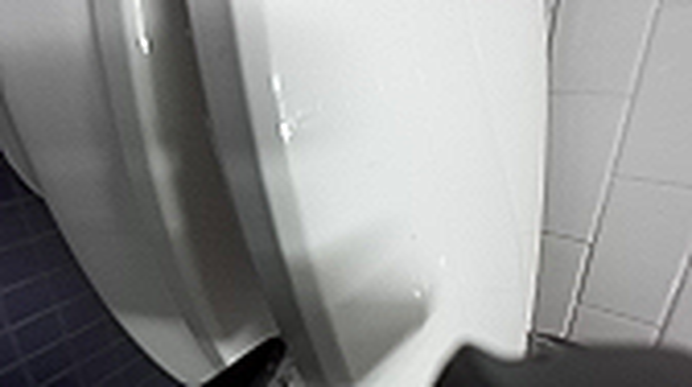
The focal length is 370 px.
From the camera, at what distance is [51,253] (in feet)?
1.573

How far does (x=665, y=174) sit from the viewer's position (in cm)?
37.2

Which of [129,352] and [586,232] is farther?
[129,352]

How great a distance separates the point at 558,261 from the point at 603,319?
0.273ft

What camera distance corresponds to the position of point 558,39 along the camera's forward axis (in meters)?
0.391

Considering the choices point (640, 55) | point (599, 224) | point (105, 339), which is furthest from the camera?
point (105, 339)

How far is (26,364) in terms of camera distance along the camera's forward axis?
1.571 ft

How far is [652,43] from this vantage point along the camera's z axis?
349 millimetres

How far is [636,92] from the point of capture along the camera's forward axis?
14.43 inches

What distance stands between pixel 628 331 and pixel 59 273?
718mm

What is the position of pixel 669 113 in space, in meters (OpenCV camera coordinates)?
(0.319, -0.088, 0.357)

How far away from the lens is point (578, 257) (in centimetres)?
43.8

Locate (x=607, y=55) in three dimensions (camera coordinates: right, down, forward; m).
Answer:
(0.269, -0.150, 0.371)

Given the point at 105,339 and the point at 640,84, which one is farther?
the point at 105,339

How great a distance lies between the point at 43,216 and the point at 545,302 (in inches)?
25.62

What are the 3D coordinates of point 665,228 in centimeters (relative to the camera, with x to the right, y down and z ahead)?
(33.9, 2.6, 38.4)

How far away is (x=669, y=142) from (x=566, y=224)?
12.6 centimetres

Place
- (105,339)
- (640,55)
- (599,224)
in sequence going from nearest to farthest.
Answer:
(640,55)
(599,224)
(105,339)

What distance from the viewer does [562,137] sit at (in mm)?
414

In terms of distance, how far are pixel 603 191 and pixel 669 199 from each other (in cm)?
5.6

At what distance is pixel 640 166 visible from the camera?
0.381 metres

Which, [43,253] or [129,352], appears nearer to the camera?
[43,253]

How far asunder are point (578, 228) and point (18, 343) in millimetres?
706
